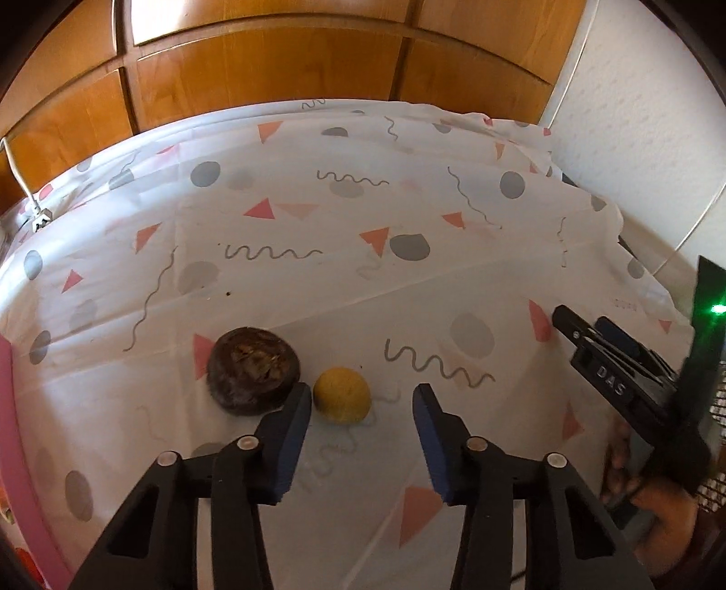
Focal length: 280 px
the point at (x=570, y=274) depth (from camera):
22 centimeters
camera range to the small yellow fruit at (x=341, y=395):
12 centimeters
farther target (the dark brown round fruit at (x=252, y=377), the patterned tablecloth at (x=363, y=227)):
the patterned tablecloth
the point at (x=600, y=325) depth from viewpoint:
19 centimeters
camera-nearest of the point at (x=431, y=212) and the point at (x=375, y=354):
the point at (x=375, y=354)
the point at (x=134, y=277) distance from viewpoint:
15 centimeters
